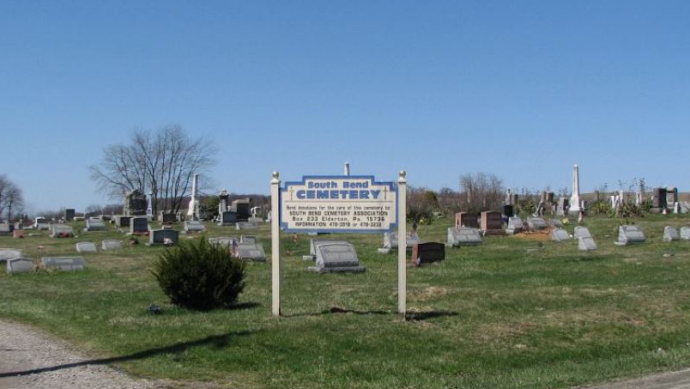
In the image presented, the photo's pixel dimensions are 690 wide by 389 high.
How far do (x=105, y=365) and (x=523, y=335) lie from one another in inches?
257

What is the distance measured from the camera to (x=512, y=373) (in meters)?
9.59

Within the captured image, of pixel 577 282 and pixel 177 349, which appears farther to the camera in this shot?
pixel 577 282

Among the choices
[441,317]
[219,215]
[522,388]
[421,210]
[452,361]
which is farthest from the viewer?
[219,215]

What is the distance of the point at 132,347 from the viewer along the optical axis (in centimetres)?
1055

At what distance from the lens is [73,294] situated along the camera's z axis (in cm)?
1806

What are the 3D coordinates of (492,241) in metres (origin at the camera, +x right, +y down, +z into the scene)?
(6.22, 2.00, 31.43)

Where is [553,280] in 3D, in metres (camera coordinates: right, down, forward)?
(5.11, 2.10, 18.16)

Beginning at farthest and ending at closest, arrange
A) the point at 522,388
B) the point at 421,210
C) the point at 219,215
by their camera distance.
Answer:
1. the point at 219,215
2. the point at 421,210
3. the point at 522,388

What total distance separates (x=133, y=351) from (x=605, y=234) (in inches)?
1068

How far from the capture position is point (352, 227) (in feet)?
43.4

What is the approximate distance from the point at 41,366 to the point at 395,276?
1183 centimetres

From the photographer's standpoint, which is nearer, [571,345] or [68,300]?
[571,345]

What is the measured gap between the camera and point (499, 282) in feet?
59.2

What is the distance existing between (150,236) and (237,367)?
29.2 meters

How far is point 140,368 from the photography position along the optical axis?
9.12 metres

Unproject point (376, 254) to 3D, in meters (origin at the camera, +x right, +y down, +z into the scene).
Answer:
(1.17, 2.24, 27.72)

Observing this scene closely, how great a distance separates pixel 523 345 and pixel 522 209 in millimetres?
40270

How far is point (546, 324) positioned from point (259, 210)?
54.0 metres

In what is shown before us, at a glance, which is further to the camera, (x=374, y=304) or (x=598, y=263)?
(x=598, y=263)

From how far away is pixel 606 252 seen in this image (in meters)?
25.8

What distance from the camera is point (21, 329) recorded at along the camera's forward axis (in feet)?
41.5

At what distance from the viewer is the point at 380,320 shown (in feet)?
41.9
